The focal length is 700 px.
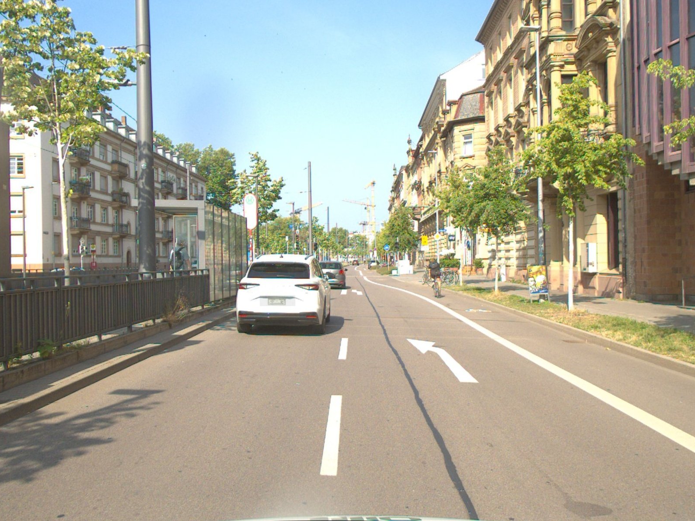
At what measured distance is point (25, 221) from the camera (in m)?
58.7

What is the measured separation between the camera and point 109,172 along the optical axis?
245 ft

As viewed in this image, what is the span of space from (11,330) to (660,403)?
7.19 m

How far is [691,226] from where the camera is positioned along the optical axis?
21.1 meters

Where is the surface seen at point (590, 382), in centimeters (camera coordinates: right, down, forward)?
(312, 150, 912)

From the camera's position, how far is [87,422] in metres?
6.51

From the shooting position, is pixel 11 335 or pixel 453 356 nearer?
pixel 11 335

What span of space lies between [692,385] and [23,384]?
8.05m

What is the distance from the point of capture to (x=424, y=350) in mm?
12090

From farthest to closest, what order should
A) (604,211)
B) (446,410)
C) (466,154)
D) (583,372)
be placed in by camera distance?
1. (466,154)
2. (604,211)
3. (583,372)
4. (446,410)

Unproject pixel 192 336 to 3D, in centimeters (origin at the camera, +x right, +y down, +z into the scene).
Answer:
(-304, 143, 1367)

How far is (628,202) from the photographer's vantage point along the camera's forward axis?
22.9 m

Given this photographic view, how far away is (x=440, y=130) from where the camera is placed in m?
72.2

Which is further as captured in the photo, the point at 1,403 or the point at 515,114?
the point at 515,114

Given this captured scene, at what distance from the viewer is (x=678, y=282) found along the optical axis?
21726mm

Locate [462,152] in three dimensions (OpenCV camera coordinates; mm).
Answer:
(10337, -9263, 63397)

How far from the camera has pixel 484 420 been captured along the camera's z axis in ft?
22.3

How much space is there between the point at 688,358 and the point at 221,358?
7.03 metres

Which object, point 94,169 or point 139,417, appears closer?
point 139,417

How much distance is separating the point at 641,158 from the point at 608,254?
7.34 meters

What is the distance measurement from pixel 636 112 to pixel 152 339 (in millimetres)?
14093

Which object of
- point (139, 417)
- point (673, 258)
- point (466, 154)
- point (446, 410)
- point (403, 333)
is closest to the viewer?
point (139, 417)

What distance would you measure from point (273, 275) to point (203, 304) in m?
4.76
